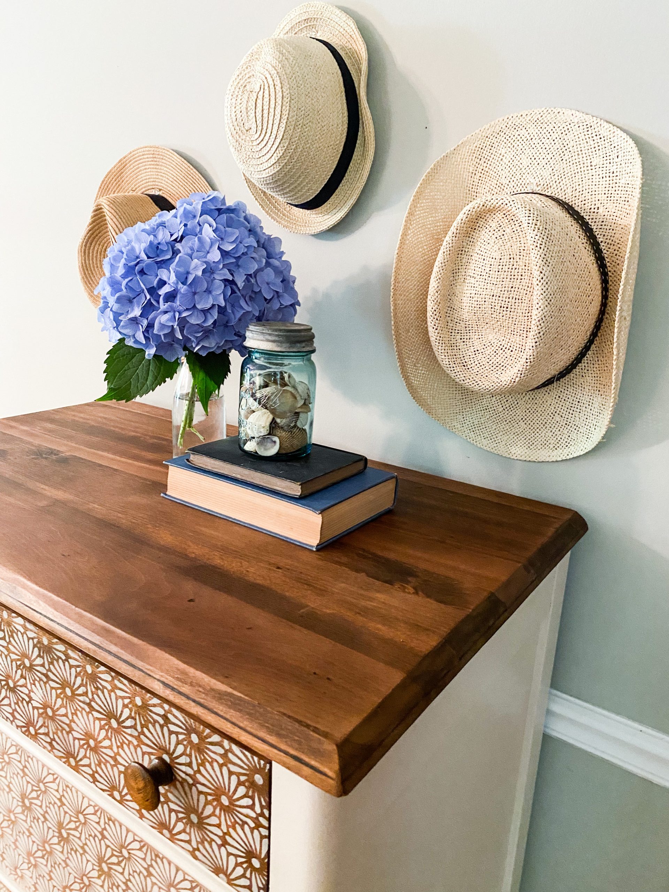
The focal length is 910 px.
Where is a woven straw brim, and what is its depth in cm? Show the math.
Pixel: (614, 218)
Edges: (501, 454), (544, 109)
Span in pixels = sqrt((544 - 501)^2 + (454 - 109)^2) = 348 px
True span ≈ 37.4 cm
Depth = focal length * true span / span in pixels = 910 * 37.4 / 348 = 97.8 cm
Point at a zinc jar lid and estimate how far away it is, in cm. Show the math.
Pixel: (280, 337)
Edges: (246, 335), (313, 339)
Span in pixels = sqrt((313 - 246)^2 + (339 - 335)^2) = 67 px
True span ≈ 6.8 cm
Depth = focal length * true span / span in pixels = 910 * 6.8 / 67 = 92.4 cm
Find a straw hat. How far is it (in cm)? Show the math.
Pixel: (520, 283)
Edges: (499, 454), (547, 109)
Span in pixels = sqrt((547 - 499)^2 + (454 - 109)^2) = 348 px
True span ≈ 36.1 cm
Depth = focal length * true span / span in pixels = 910 * 36.1 / 348 = 94.4 cm
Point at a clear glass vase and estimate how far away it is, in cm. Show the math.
Pixel: (194, 414)
Edges: (184, 359), (198, 443)
Span in pixels = sqrt((198 - 184)^2 + (443 - 359)^2) = 85 px
True span ≈ 10.3 cm
Depth = focal length * true span / span in pixels = 910 * 10.3 / 85 = 110.3 cm
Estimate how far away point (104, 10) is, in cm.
133.1
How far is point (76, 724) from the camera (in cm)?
83.8
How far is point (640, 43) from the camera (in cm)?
89.2
